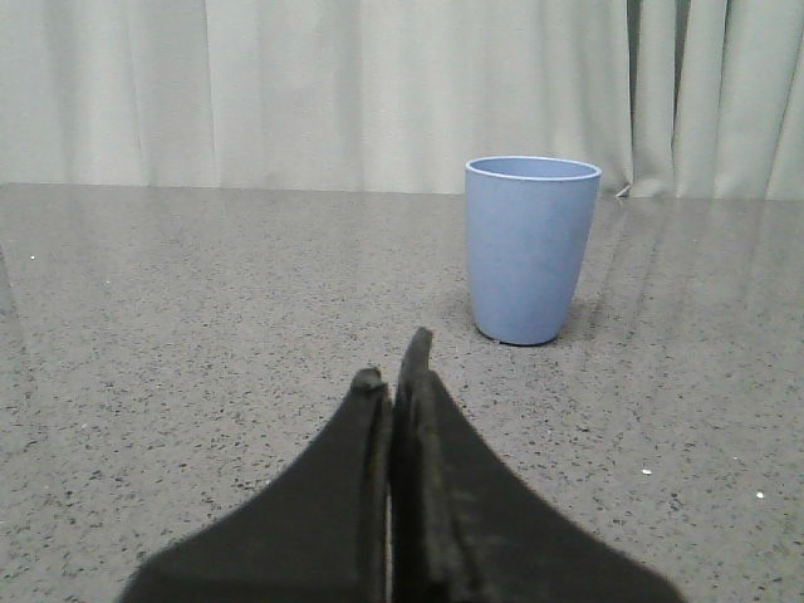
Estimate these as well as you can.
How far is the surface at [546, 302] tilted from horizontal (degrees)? 81°.
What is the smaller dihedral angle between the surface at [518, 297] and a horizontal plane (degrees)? 80°.
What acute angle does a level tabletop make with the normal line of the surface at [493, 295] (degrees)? 9°.
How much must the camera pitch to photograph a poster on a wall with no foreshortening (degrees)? 22°.
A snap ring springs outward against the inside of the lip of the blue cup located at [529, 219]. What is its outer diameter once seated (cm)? 7.6 centimetres.
